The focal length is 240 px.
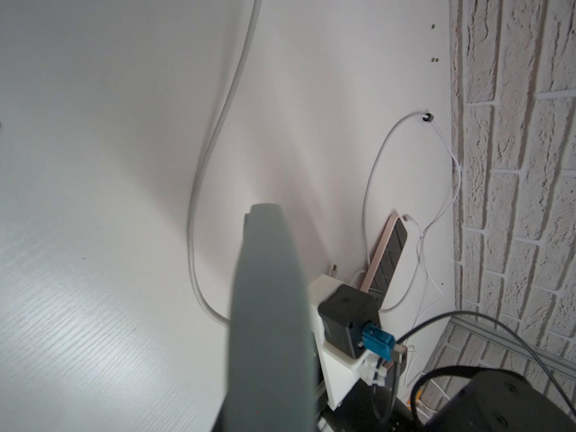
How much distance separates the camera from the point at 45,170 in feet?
0.44

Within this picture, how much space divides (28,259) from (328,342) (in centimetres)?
20.3

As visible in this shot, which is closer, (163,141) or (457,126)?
(163,141)

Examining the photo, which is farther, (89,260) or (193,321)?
(193,321)

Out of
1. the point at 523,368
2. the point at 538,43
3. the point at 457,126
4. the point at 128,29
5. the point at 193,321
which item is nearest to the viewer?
the point at 128,29

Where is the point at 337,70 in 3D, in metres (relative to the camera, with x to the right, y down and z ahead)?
(0.054, -0.153, 0.282)

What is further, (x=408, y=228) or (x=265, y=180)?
(x=408, y=228)

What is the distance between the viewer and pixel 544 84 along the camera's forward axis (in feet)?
1.33

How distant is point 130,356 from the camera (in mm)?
187

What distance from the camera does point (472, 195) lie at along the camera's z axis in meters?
0.58

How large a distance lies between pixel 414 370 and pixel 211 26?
85.8cm

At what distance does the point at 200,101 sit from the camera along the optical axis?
0.19 metres

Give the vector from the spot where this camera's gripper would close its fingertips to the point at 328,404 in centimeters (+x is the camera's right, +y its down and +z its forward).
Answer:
(4.1, 9.4, 10.8)

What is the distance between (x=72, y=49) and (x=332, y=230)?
0.960 feet

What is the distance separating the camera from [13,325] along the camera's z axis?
0.14 metres

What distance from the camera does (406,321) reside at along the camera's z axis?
586 millimetres

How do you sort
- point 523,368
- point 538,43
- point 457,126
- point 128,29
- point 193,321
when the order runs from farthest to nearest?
point 523,368 → point 457,126 → point 538,43 → point 193,321 → point 128,29

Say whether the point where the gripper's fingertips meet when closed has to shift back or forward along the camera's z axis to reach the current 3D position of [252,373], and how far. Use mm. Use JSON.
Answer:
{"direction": "back", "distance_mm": 32}

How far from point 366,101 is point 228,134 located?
0.671 feet

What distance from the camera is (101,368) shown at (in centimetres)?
17.5

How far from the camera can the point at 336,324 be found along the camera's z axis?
0.518ft

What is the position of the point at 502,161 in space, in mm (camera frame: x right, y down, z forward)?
(404, -96, 505)

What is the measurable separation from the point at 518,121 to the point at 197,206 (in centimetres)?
54.5

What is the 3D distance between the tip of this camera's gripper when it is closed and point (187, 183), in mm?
147

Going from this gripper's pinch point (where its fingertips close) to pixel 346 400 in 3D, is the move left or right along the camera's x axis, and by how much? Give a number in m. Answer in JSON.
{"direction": "right", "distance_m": 0.057}

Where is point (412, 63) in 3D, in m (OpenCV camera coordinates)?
(0.179, -0.210, 0.381)

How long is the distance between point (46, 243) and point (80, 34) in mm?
121
